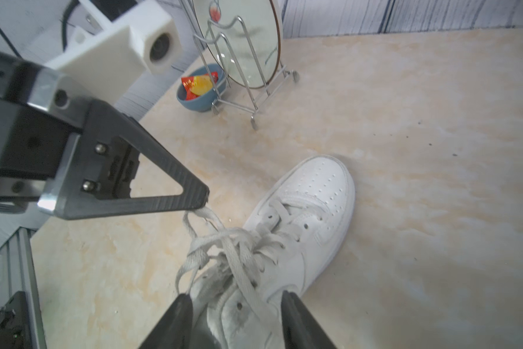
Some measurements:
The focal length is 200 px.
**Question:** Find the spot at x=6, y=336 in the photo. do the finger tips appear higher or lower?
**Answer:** higher

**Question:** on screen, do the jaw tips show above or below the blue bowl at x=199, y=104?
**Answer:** below

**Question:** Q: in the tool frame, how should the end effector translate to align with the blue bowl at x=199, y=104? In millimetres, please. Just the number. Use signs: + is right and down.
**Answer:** [-81, -43]

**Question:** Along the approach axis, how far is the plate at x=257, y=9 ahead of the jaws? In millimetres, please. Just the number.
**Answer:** 261

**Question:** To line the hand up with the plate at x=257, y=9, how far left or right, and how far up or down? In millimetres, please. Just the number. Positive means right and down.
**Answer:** [24, -163]

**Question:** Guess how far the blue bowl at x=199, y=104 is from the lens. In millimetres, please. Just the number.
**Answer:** 402

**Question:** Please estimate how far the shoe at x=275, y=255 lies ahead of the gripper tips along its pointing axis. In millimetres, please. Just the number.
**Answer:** 44

